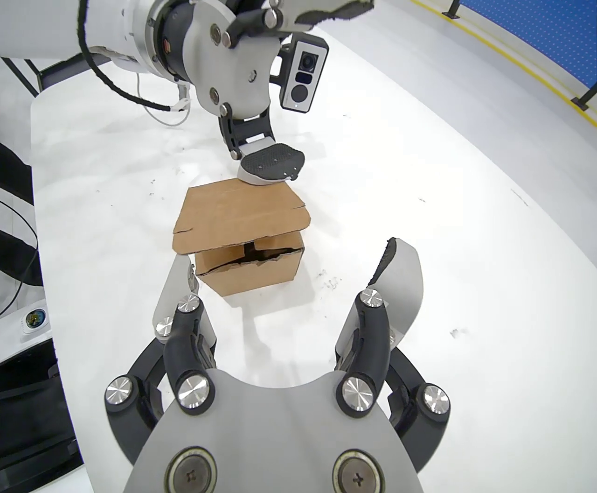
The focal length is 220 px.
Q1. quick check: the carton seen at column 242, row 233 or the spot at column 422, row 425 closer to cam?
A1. spot at column 422, row 425

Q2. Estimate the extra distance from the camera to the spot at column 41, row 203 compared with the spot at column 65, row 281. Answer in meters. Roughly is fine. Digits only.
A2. 0.04

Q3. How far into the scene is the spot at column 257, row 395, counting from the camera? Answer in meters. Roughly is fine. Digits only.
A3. 0.06

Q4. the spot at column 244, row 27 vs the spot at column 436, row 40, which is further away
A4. spot at column 436, row 40

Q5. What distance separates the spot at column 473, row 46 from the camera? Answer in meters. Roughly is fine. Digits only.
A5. 1.69

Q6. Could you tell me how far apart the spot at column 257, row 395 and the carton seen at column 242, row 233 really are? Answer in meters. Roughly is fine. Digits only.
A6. 0.10

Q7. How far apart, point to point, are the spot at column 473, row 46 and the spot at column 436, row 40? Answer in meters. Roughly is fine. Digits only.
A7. 0.35

